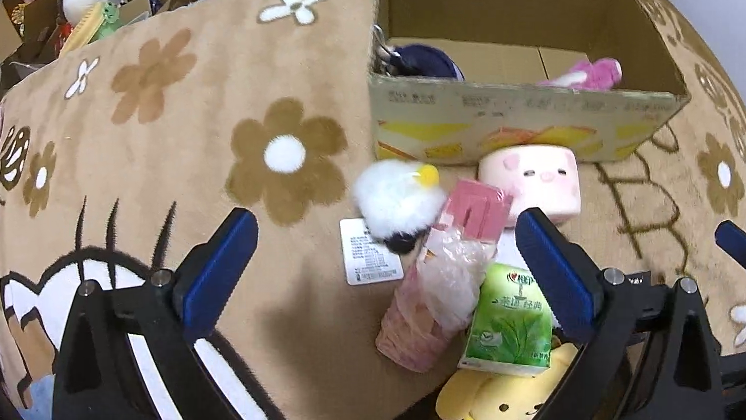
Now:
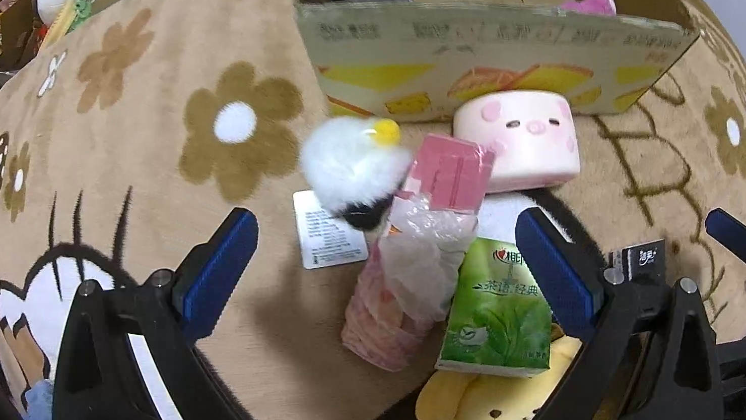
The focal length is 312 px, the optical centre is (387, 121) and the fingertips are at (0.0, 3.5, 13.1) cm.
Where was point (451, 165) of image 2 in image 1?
[480, 205]
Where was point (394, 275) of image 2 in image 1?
[429, 290]
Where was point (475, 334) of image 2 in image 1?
[493, 337]
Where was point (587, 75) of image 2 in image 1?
[591, 133]
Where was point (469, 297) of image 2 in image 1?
[488, 309]
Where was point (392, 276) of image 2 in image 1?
[427, 291]
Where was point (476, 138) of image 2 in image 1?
[498, 183]
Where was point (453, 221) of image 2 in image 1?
[479, 248]
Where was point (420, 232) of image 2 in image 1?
[452, 257]
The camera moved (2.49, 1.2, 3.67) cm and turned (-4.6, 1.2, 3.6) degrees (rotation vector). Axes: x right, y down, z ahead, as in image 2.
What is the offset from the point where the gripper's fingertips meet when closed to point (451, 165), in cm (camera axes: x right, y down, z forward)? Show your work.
Match in image 1: (480, 205)
Lens distortion: too large to triangulate
Depth ≈ 15.0 cm
Right of the camera = (x - centre x) * depth / focal length = (451 - 387) * 15.0 / 312 = 3.1 cm
Down from the camera = (y - centre y) * depth / focal length = (165 - 121) * 15.0 / 312 = 2.1 cm
From the fingertips = (right, down, depth) - fingertips = (3.1, 2.1, 15.0) - (0.0, 3.5, 13.1) = (3.1, -1.4, 1.9) cm
If I closed now, would that point be between the fingertips? no
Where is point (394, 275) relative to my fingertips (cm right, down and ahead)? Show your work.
Match in image 1: (429, 290)
Lens distortion: too large to triangulate
Depth ≈ 13.8 cm
Right of the camera ≈ 0.4 cm
Down from the camera ≈ 7.4 cm
From the fingertips = (right, down, depth) - fingertips = (0.4, 7.4, 13.8) - (0.0, 3.5, 13.1) = (0.4, 3.9, 0.7) cm
If I closed now, would that point be between the fingertips? no
